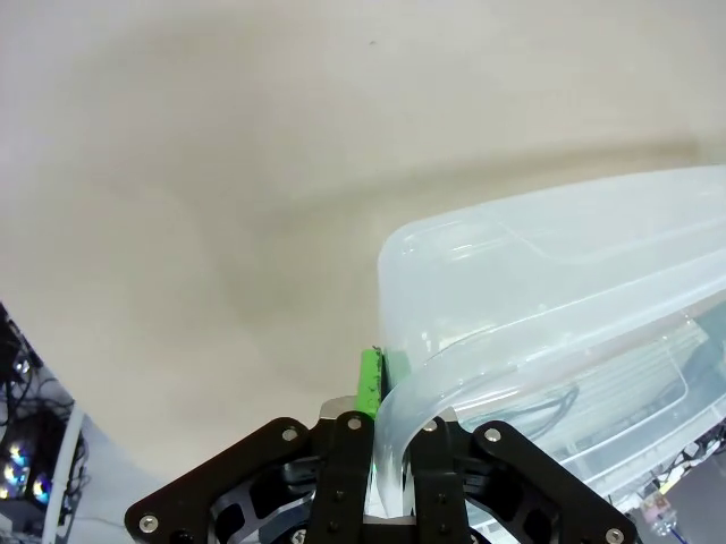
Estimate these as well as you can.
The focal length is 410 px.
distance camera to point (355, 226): 197 millimetres
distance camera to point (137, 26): 125 millimetres
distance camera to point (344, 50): 150 millimetres
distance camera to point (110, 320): 197 millimetres
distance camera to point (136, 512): 75 millimetres
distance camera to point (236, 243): 189 millimetres
